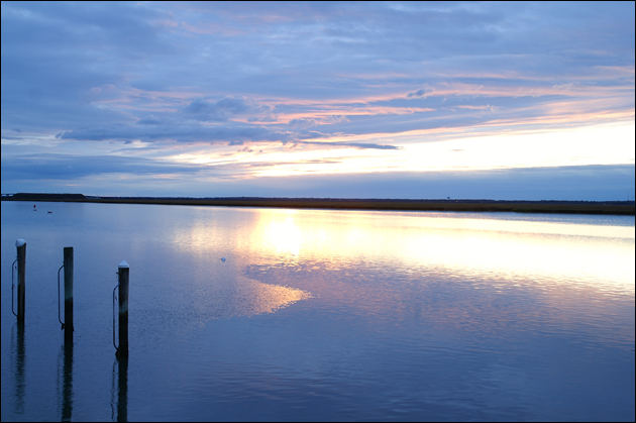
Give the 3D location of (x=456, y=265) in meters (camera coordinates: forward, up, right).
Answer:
(25.27, -2.89, 7.49)

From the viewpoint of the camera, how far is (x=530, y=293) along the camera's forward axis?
17.8 metres

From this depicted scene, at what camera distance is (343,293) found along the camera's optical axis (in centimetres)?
1761

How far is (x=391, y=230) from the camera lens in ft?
163

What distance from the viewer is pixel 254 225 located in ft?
192

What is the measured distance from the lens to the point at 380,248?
32.6m

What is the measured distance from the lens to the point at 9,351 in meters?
10.7

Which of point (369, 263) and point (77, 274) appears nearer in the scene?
point (77, 274)

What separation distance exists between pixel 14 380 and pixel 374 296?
37.2ft

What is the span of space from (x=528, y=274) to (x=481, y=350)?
512 inches

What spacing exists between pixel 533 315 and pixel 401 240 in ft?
78.6

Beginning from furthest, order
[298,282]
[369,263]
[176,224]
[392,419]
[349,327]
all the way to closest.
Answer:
[176,224]
[369,263]
[298,282]
[349,327]
[392,419]

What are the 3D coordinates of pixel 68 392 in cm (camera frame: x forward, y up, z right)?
(867, -335, -463)

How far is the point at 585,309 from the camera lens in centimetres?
1508

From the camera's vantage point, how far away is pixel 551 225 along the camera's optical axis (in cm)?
5906

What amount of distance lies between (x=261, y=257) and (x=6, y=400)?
64.8 feet

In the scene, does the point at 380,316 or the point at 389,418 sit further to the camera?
the point at 380,316

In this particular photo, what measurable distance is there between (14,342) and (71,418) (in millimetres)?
4938

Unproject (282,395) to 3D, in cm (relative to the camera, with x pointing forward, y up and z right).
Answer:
(855, -335, -65)

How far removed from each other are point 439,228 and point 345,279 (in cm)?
3469

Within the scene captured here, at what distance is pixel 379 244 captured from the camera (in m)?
35.3

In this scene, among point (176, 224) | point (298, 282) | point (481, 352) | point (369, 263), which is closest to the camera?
point (481, 352)

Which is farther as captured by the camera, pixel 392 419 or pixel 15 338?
pixel 15 338
